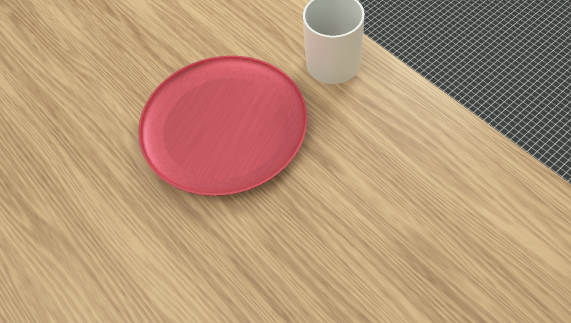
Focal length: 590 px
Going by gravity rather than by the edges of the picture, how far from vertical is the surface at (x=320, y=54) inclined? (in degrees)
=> 1°
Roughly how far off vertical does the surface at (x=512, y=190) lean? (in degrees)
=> 90°
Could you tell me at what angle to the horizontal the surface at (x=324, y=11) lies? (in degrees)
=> 90°
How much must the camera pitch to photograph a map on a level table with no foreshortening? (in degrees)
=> 32°
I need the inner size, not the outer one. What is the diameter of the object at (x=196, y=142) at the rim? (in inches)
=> 6 in
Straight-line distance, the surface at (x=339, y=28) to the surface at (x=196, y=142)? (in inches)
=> 7 in
